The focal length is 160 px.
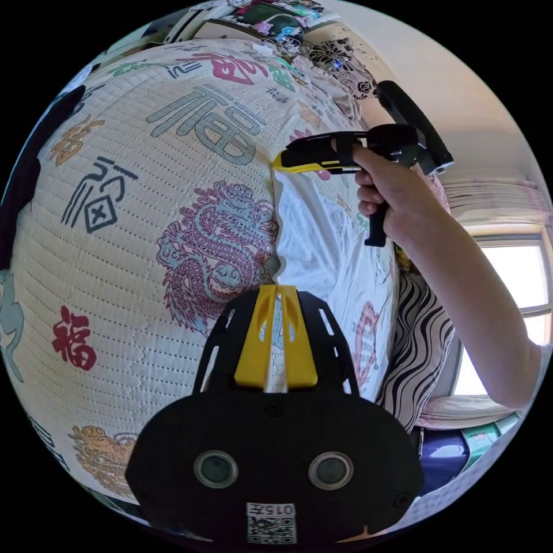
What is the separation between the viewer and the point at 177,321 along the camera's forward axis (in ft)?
0.351

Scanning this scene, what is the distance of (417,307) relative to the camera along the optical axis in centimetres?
75.2

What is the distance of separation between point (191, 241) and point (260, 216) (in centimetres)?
7.6

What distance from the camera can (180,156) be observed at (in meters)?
0.103

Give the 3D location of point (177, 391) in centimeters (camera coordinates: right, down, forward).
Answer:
(-8.4, 9.1, 10.1)

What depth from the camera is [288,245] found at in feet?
0.605

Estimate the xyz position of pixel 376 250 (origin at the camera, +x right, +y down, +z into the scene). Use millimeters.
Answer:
(288, -95, 423)

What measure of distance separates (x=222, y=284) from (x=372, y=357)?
1.526 ft

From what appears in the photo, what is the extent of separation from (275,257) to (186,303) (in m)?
0.099

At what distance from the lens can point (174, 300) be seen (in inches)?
4.17

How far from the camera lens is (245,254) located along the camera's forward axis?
0.480 feet

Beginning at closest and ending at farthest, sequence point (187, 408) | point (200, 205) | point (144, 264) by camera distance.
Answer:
point (187, 408), point (144, 264), point (200, 205)

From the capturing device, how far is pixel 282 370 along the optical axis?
17.3 cm

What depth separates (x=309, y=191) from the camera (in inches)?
8.58

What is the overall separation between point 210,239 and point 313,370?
120 millimetres

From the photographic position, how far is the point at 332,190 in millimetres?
273

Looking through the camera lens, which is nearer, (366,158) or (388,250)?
(366,158)

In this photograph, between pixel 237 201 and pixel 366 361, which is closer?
pixel 237 201

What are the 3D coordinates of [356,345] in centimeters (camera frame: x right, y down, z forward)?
(16.1, 13.0, 30.1)

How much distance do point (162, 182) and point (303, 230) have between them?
168mm

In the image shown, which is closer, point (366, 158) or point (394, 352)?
point (366, 158)

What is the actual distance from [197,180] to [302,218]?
0.449 feet

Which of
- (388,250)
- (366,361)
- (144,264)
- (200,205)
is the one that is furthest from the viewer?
(388,250)
